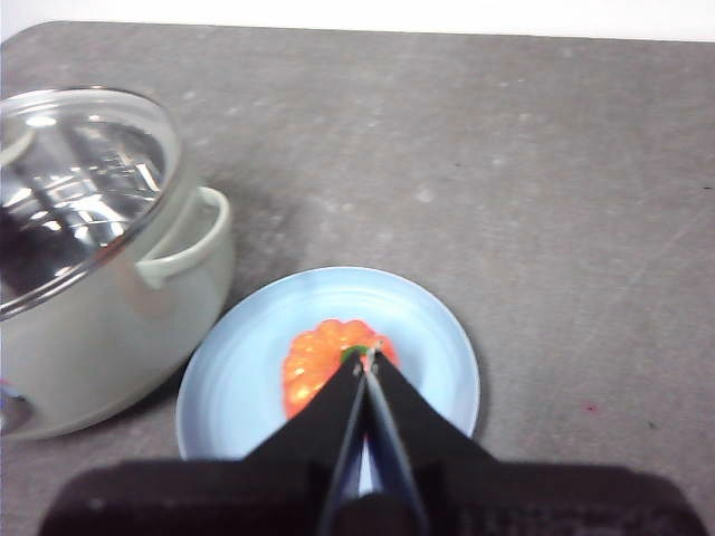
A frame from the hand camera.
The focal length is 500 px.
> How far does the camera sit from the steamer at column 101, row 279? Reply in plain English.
Around 11.0 inches.
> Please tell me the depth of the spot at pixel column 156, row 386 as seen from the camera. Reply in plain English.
13.9 inches or so.
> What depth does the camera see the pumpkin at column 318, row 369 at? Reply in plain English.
12.1 inches, roughly.
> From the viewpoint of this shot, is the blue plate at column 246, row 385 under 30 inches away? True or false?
True
